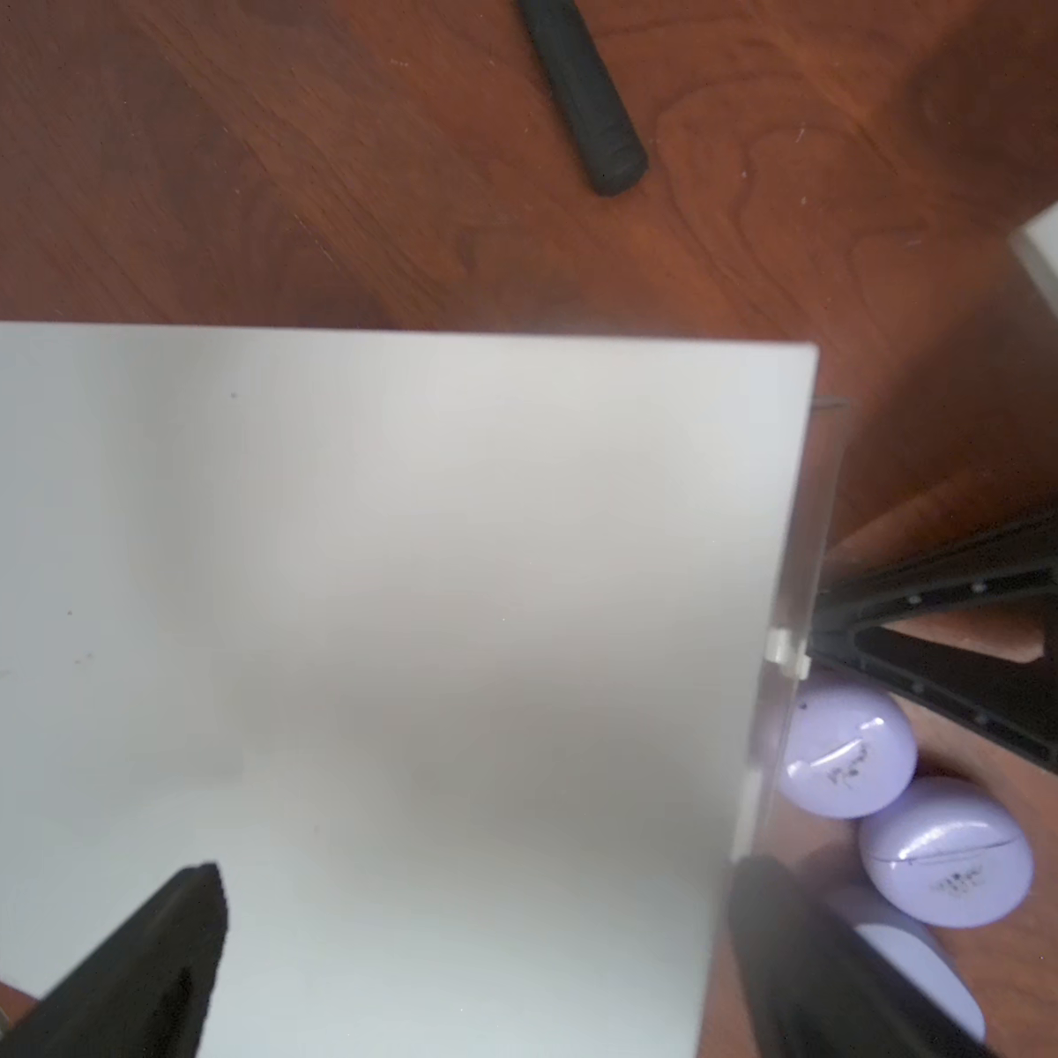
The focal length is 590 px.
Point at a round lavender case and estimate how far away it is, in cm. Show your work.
Location: (945, 850)
Opposite edges: (900, 796), (996, 919)
Span in the image = √((996 - 900)² + (919 - 796)²) = 156 px
Real span ≈ 5.1 cm
Depth = focal length × real span / span in the image = 590 × 5.1 / 156 = 19.3 cm
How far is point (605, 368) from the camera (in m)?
0.080
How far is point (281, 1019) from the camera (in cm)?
11.6
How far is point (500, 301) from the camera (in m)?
0.231
